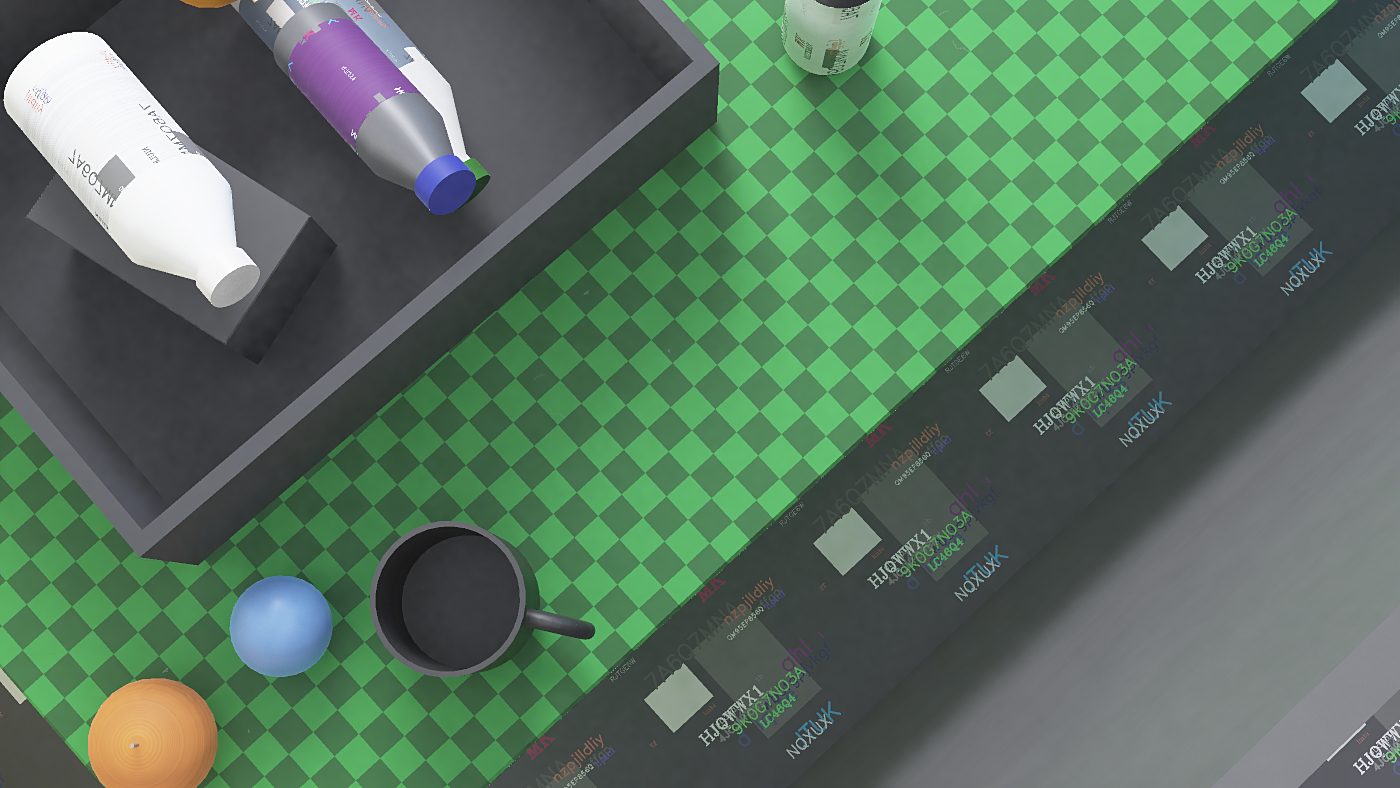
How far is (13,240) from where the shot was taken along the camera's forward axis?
1144 mm

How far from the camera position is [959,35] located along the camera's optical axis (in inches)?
45.86

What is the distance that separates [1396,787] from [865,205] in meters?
0.905

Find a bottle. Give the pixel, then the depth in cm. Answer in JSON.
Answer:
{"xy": [372, 105], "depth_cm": 101.8}

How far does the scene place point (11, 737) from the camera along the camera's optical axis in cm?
173.0

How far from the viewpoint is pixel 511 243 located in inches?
40.63

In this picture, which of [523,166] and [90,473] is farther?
[523,166]

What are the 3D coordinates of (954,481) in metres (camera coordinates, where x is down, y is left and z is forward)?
(0.079, -0.231, 1.761)

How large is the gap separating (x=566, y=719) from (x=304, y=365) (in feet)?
2.236

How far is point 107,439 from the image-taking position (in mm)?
1113

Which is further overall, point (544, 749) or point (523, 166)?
point (544, 749)

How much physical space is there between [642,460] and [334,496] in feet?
0.591

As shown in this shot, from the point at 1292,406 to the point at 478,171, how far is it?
1.832 feet

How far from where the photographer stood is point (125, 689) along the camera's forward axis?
3.507 feet

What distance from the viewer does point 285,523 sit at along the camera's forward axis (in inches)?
44.38

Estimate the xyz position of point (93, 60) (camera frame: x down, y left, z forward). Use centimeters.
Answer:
(-17.5, 31.8, 101.7)

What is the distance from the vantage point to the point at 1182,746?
0.738 meters

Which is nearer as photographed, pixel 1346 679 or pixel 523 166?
pixel 1346 679
